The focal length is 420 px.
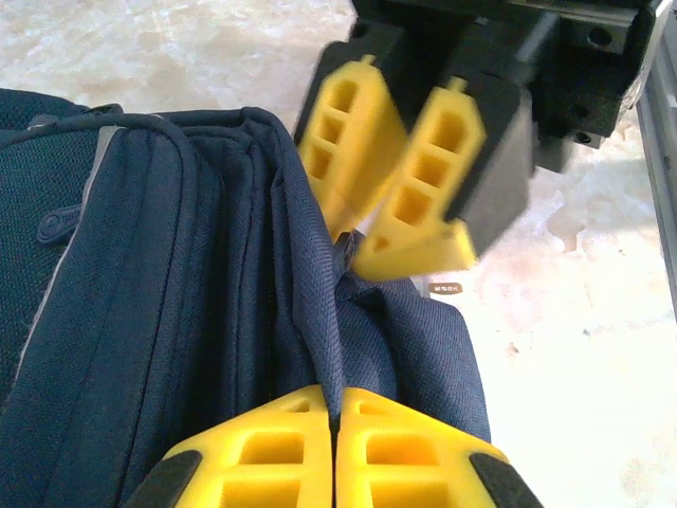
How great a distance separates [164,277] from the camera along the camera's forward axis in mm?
125

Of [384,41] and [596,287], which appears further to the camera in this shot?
[596,287]

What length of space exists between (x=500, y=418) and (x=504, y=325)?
60 millimetres

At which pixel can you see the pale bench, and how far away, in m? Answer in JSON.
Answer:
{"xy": [571, 381], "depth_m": 0.249}

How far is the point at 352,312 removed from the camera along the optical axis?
0.135 m

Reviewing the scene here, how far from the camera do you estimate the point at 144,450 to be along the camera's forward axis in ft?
0.348

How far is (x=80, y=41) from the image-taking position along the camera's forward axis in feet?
1.324

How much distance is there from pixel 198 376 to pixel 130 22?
45.0 cm

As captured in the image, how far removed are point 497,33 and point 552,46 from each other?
1.9cm

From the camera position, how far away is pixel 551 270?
293mm

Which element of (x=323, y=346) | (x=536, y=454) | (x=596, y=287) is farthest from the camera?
(x=596, y=287)

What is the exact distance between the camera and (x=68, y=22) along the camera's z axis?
0.421 m

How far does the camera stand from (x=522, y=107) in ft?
0.350

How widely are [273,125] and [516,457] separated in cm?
21.1

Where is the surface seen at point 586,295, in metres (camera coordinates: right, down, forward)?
(0.175, 0.026, 0.284)

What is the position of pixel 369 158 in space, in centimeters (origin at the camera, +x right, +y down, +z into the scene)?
(1.3, -3.4, 14.3)

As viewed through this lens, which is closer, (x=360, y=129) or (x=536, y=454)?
(x=360, y=129)

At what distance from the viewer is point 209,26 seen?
435mm
